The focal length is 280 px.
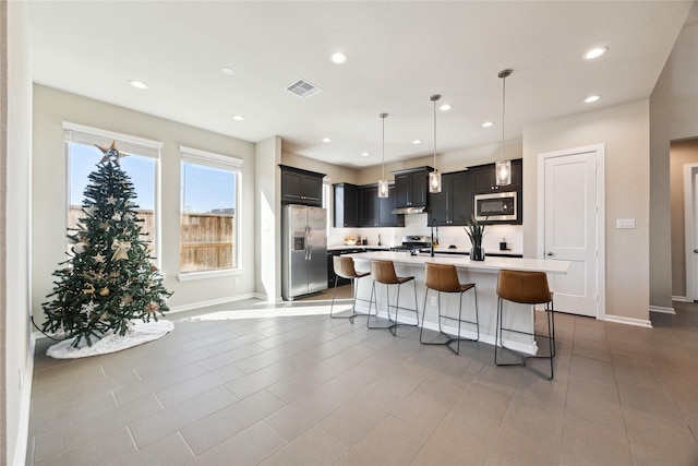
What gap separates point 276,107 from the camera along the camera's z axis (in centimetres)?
394

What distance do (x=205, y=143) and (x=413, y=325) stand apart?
4.46 metres

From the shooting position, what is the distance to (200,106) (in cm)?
391

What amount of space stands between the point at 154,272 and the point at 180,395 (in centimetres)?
198

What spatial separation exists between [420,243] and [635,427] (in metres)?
4.80

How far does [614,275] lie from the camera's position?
391 centimetres

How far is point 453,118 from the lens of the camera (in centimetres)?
434

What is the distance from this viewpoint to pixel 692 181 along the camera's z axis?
4742 millimetres

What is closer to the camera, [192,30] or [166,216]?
[192,30]

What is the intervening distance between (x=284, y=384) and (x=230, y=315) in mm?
2273

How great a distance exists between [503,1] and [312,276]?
4782mm

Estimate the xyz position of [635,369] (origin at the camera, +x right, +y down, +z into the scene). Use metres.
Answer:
(2.60, 1.24, 2.56)

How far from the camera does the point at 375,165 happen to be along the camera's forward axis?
7.46 metres

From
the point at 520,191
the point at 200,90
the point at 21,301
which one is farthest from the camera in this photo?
the point at 520,191

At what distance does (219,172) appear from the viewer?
201 inches

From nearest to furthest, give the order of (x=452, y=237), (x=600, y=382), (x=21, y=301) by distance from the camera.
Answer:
(x=21, y=301) → (x=600, y=382) → (x=452, y=237)

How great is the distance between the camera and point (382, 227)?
7.32m

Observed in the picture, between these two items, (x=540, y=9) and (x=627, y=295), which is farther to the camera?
(x=627, y=295)

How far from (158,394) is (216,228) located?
325 centimetres

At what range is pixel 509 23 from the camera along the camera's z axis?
233cm

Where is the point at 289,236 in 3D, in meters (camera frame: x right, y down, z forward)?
(-1.11, 0.06, 5.27)

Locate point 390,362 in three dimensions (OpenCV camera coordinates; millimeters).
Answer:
(407, 1259, 2738)

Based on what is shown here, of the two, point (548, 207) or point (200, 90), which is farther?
point (548, 207)
